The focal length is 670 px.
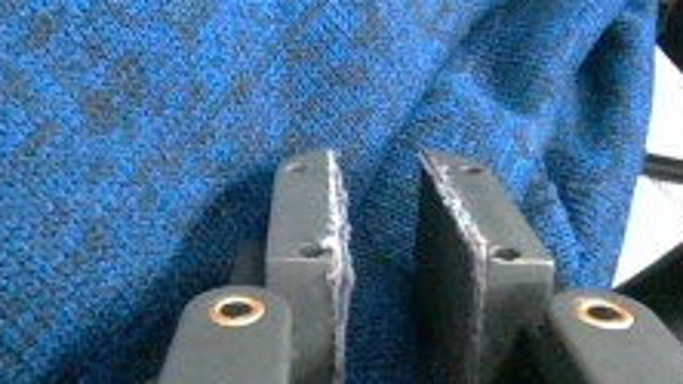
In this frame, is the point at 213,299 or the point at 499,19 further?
the point at 499,19

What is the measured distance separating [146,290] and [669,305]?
1.364ft

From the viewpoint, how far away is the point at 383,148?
146 millimetres

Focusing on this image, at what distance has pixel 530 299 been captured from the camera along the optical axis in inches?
3.01

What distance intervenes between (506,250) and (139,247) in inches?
1.93

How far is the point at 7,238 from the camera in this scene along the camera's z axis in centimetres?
8.0

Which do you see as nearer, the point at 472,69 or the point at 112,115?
the point at 112,115

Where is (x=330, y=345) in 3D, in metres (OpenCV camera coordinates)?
(-0.001, 0.018, 0.080)

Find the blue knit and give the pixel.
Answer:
(53, 102)

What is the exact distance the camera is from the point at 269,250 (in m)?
0.078

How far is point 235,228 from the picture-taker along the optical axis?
0.105 meters

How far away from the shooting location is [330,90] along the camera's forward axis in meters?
0.145

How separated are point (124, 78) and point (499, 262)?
7.0cm

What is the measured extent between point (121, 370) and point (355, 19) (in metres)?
0.094

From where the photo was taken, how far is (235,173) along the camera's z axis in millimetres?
106

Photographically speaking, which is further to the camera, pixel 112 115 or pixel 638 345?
pixel 112 115

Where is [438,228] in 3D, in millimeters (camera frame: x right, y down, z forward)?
(13, 5, 94)

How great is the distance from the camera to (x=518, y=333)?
0.078 meters
